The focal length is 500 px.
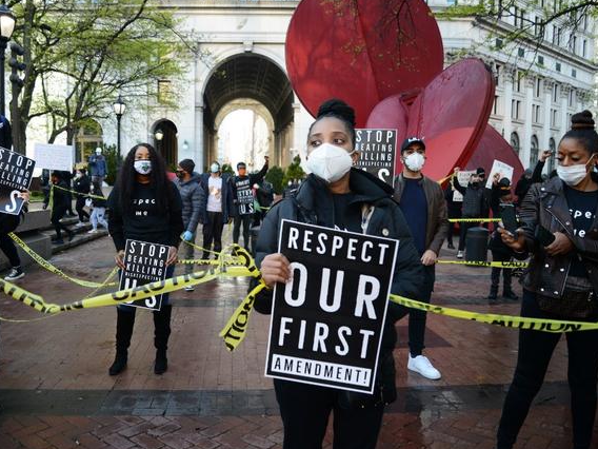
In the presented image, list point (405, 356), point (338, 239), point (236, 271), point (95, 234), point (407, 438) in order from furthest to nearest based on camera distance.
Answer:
1. point (95, 234)
2. point (405, 356)
3. point (407, 438)
4. point (236, 271)
5. point (338, 239)

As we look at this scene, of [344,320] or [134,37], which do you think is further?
[134,37]

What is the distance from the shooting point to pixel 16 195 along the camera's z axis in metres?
5.51

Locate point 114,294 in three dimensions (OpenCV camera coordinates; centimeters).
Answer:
(-101, 38, 269)

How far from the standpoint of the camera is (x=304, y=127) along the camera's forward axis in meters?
38.5

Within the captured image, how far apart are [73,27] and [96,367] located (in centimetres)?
1775

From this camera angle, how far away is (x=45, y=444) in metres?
3.38

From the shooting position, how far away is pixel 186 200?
8608 mm

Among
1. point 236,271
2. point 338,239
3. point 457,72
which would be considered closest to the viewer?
point 338,239

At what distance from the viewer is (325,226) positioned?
2.27m

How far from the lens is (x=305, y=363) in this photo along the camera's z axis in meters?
2.17

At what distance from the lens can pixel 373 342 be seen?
2.18 m

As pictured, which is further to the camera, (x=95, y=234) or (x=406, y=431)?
(x=95, y=234)

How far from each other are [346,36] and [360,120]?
1.81 metres

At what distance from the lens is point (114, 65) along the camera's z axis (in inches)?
856

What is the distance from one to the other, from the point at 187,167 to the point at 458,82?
196 inches

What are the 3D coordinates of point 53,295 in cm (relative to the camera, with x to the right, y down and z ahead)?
(-394, 114, 786)

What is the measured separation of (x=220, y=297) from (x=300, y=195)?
20.1 ft

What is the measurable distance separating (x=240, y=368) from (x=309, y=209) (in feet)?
10.4

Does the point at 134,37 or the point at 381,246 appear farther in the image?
the point at 134,37

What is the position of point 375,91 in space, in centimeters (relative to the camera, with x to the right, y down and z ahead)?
(163, -286, 1088)

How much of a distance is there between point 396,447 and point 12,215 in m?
4.87

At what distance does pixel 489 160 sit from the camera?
18146mm
